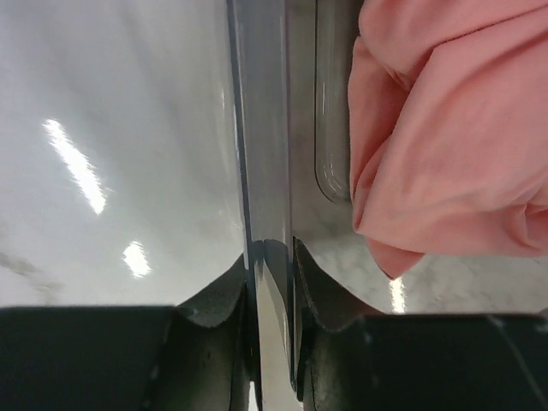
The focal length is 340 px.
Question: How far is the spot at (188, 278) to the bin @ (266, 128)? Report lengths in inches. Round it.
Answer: 4

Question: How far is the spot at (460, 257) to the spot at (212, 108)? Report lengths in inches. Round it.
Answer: 8

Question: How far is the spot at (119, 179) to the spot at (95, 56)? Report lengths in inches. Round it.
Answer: 2

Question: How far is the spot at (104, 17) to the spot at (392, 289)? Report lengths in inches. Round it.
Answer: 9

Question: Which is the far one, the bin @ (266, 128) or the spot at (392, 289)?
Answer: spot at (392, 289)

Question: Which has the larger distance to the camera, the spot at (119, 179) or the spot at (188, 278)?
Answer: spot at (188, 278)

